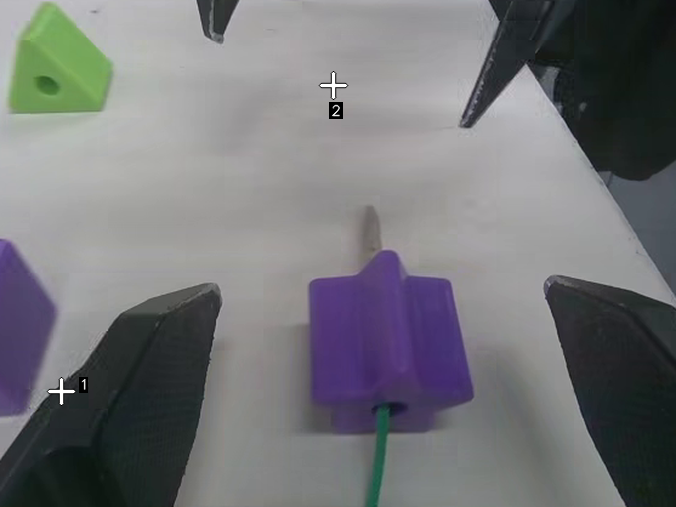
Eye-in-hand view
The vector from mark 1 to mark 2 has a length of 17 centimeters.
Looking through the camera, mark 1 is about 6 centimeters away.
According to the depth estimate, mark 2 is 20 centimeters from the camera.
